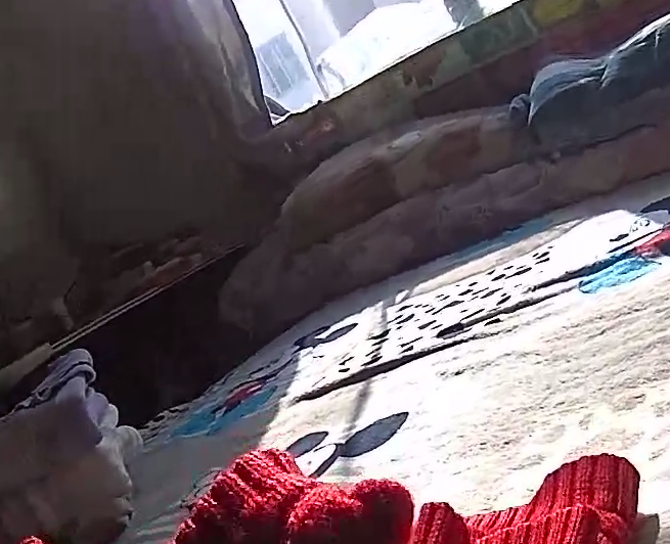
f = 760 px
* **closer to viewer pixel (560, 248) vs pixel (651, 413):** pixel (651, 413)
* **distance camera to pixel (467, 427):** 49 cm
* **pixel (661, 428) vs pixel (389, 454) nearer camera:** pixel (661, 428)
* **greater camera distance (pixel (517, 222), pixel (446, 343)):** pixel (517, 222)
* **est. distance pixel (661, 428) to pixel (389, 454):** 20 cm
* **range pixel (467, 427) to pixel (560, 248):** 53 cm
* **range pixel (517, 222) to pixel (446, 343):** 62 cm
